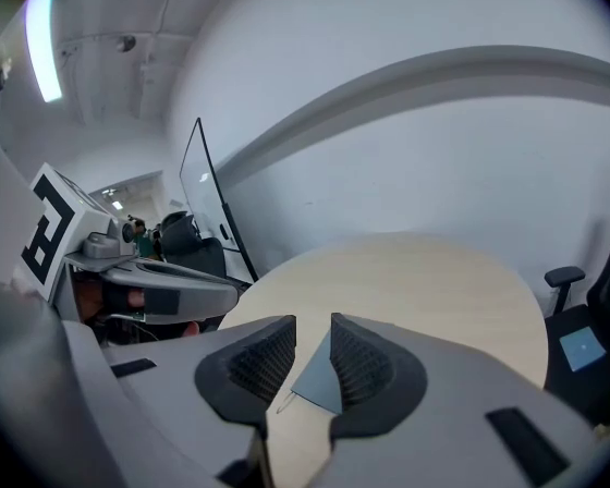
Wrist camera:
Is it more than 67 centimetres from the camera to the spot at pixel 226,223? Answer: Yes.
The spot at pixel 393,309 is how far from the camera? No need to be exact. Write numbers in words. Answer: Forty centimetres.
How far are the spot at pixel 393,309 and the spot at pixel 285,194 from each other? No need to be exact. Write numbers in words. Answer: One hundred one centimetres.
How far back from the lens is the spot at pixel 221,109? No need to be exact. Write numbers in words. Answer: One hundred three centimetres.
How far does the spot at pixel 165,297 lie from the point of view of this shot? No need to be exact. Write numbers in words. Answer: Ten centimetres.
